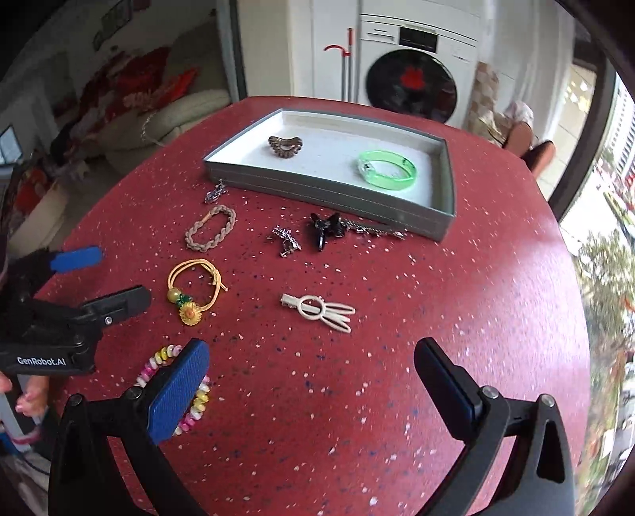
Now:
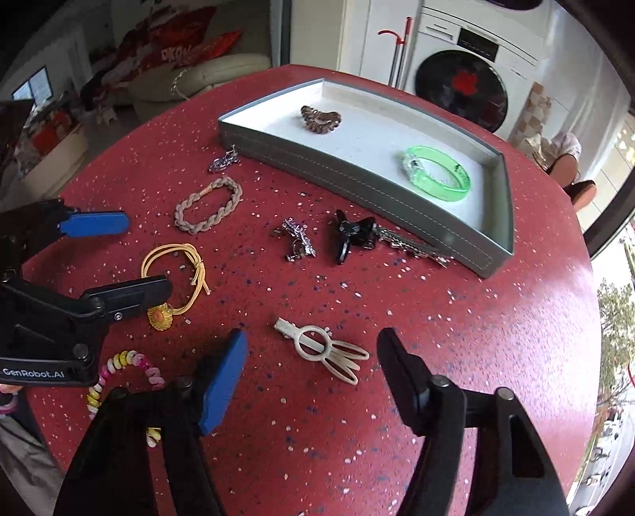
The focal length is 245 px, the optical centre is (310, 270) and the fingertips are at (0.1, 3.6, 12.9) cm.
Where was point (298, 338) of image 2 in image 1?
[299, 305]
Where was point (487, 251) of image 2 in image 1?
[435, 219]
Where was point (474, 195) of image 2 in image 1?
[422, 179]
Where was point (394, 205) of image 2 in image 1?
[354, 201]
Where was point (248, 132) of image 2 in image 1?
[230, 167]
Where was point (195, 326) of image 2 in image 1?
[220, 316]
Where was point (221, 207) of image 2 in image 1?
[222, 228]
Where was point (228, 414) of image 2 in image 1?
[258, 374]
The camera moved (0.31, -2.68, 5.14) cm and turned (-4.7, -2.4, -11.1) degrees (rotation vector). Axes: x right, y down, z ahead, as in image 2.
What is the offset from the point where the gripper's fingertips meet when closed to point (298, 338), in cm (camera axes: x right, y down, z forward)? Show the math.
In image 1: (299, 305)
Lens distortion: small
Without the rotation = (299, 305) rotated by (4.7, 2.4, 11.1) degrees = (305, 283)
Disparity in y = 283 − 338 = -55 px
Pixels from centre = 283 − 270 = 13 px
Depth = (focal length × move down − pixels from centre × move ahead) / disparity = (245 × (-2.68) − 13 × 5.14) / (-55) = (-656.6 − 66.82) / (-55) = -723.42 / (-55) = 13.2 cm
Right of the camera = (x − centre x) × depth / focal length = (298 − 310) × 13.2 / 245 = -0.6 cm
Down from the camera = (y − centre y) × depth / focal length = (338 − 270) × 13.2 / 245 = 3.7 cm
Offset = (right, down, depth) − fingertips = (-0.6, 3.7, 13.2) − (0.1, 3.6, 12.9) = (-0.7, 0.1, 0.3) cm
Would closing now pinch that exact spot? yes
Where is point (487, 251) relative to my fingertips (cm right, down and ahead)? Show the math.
In image 1: (435, 219)
Lens distortion: too large to triangulate
Estimated depth ≈ 14.2 cm
Right of the camera ≈ 12.7 cm
Down from the camera ≈ -1.4 cm
Offset = (right, down, depth) − fingertips = (12.7, -1.4, 14.2) − (0.1, 3.6, 12.9) = (12.6, -5.0, 1.3) cm
Would closing now pinch that exact spot? no
